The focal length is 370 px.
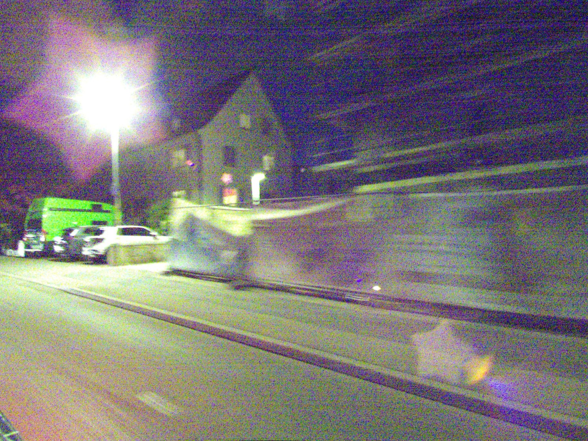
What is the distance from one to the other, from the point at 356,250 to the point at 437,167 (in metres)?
6.25

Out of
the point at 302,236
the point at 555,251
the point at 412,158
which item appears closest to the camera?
the point at 555,251

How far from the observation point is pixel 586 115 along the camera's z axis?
8690mm

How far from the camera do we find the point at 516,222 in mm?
5279

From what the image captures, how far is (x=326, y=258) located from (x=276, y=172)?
864 inches

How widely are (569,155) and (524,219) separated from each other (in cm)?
591

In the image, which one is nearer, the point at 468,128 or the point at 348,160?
the point at 468,128

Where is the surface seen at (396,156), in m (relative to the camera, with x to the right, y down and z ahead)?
(3.13, -1.91, 11.50)

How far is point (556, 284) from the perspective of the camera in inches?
202

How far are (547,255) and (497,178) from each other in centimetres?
617

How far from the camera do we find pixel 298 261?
761 centimetres

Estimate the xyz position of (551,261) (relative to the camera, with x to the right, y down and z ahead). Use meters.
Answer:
(3.42, 0.53, 5.11)

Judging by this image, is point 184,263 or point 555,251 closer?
point 555,251

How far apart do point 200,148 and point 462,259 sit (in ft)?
65.5

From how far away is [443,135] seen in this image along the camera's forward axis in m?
11.5

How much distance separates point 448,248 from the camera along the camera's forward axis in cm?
591

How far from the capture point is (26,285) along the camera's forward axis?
9970 mm

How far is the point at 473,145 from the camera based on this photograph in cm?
1053

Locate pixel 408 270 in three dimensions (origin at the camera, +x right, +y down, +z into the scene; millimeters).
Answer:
(1899, 810, 6226)

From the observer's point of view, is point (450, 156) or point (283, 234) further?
point (450, 156)

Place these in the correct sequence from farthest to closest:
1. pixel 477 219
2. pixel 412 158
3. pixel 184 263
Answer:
pixel 412 158 > pixel 184 263 > pixel 477 219

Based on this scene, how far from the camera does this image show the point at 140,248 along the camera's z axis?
14.4m

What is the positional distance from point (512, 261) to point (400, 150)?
652 cm
